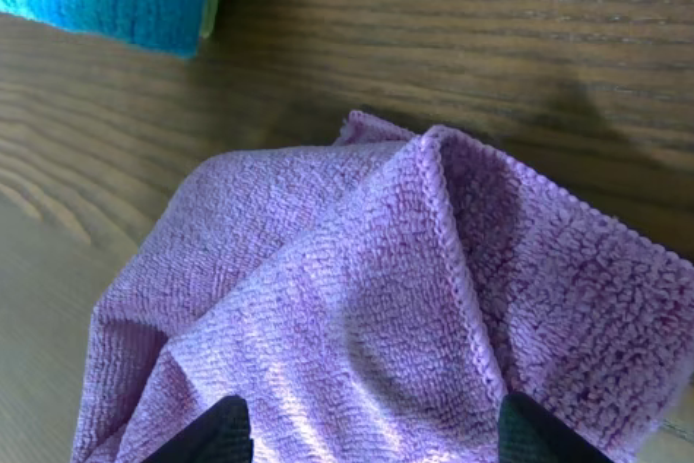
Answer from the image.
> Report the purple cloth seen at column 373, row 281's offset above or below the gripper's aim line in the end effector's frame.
Up 2.1 centimetres
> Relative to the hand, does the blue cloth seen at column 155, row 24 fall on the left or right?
Left
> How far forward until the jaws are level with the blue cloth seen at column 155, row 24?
Approximately 12.7 centimetres
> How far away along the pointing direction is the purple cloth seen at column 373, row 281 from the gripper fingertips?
Approximately 2.5 centimetres
